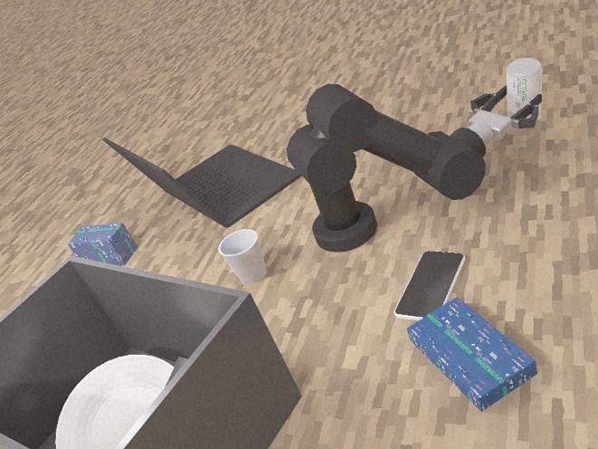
| the box at (471, 353) distance to camera | 864 millimeters |
| real distance the laptop at (220, 182) to the cup at (246, 261) | 438 millimeters |
| nearer to lens (the cup at (246, 261) / the point at (425, 316)) | The point at (425, 316) |
